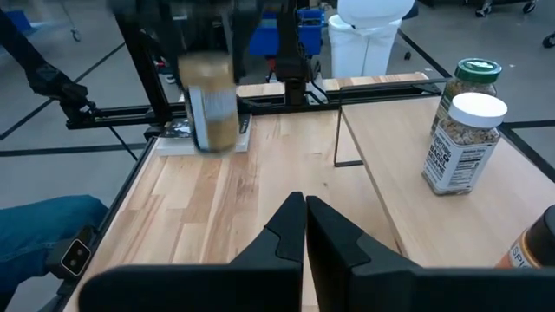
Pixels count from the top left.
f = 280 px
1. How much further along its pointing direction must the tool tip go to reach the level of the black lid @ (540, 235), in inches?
Around 1.6 in.
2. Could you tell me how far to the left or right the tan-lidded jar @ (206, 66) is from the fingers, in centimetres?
Left 8.5 cm.
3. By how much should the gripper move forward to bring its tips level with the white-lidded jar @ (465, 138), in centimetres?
Around 16.2 cm.
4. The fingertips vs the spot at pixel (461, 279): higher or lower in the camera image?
Higher.
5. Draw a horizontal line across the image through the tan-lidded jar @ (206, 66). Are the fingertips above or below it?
Below.
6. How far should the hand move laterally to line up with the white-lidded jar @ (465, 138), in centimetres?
Right 16.7 cm.
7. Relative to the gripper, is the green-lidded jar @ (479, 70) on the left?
Nope.
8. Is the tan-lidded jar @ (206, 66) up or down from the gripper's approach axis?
Up.
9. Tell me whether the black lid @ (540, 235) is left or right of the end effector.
Right.
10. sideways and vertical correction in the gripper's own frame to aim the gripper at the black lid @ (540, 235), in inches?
Right 5.5 in / down 1.7 in.
